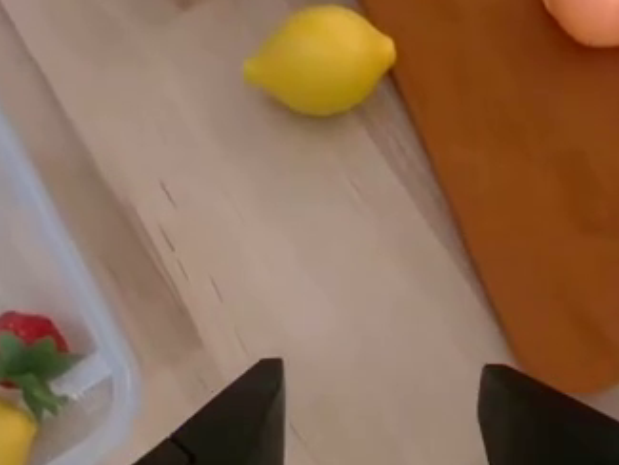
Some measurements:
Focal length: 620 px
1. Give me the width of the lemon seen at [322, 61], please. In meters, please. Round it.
0.04 m.
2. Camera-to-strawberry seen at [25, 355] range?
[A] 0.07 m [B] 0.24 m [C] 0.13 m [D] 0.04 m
[B] 0.24 m
